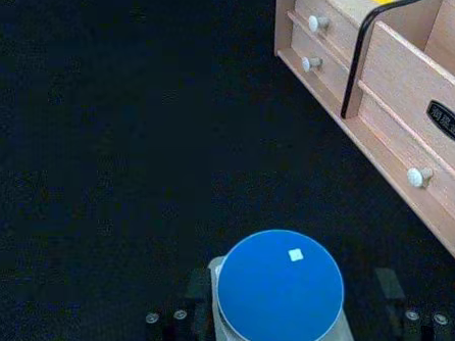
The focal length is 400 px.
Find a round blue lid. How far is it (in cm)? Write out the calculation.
Position in the image: (280, 282)
Endpoints: (217, 290), (343, 290)
Apparent span = 343 - 217 = 126 px
True span ~ 5.2 cm
Depth = focal length * true span / apparent span = 400 * 5.2 / 126 = 16.5 cm
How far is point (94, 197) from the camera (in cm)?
26.1
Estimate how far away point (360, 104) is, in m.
0.306
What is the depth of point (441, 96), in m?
0.225
